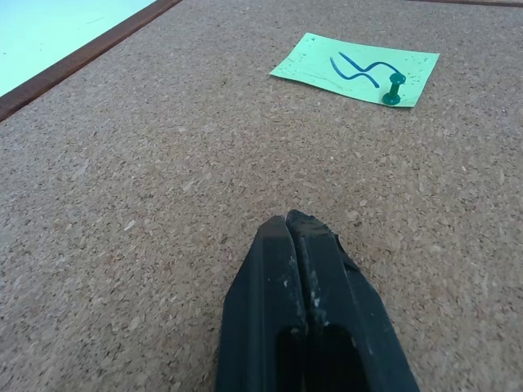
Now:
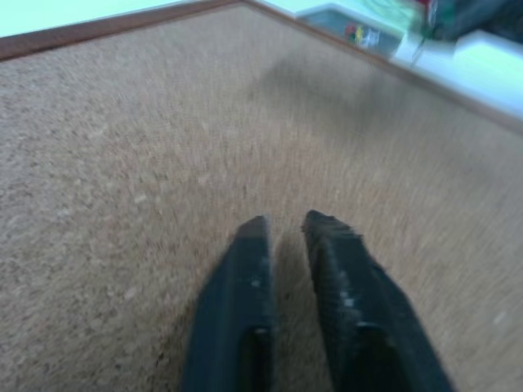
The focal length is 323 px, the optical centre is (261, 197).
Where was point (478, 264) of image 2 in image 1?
[513, 190]
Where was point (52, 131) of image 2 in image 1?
[39, 183]
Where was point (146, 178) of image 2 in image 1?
[132, 203]
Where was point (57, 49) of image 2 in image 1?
[32, 101]
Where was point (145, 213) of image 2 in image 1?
[136, 239]
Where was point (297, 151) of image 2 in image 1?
[281, 126]
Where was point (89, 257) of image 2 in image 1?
[90, 298]
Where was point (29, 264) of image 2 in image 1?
[37, 320]
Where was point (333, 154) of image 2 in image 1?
[322, 116]
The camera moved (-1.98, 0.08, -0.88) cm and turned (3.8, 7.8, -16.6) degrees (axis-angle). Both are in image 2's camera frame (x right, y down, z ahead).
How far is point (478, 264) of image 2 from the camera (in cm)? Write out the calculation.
In image 1: (513, 190)
Lens distortion: too large to triangulate
Estimated depth ≈ 12.8 cm
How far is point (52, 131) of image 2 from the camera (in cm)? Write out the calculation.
In image 1: (39, 183)
Lens distortion: small
Without the rotation = (39, 183) rotated by (-3.8, -7.8, 16.6) degrees = (-18, 128)
Parallax in x = -18 - 52 = -70 px
Pixels from centre = -18 - 261 = -279 px
Depth = (focal length * move right - pixels from centre * move ahead) / parallax = (323 * (-1.98) - (-279) * (-0.88)) / (-70) = (-639.54 - 245.52) / (-70) = -885.06 / (-70) = 12.6 cm
